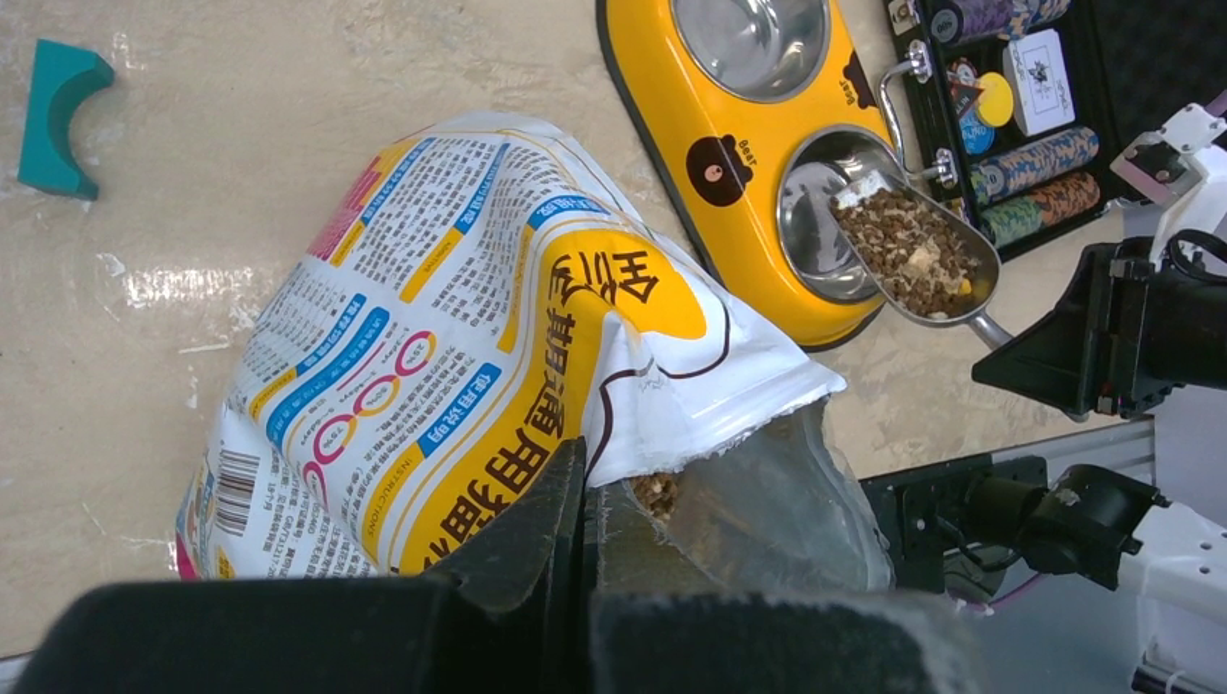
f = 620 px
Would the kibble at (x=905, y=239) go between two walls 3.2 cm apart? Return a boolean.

False

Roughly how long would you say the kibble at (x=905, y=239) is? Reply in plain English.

The object referred to as the kibble at (x=905, y=239) is roughly 11.3 cm long.

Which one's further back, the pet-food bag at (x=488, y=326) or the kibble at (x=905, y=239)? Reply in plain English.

Looking at the pet-food bag at (x=488, y=326) and the kibble at (x=905, y=239), the one further back is the kibble.

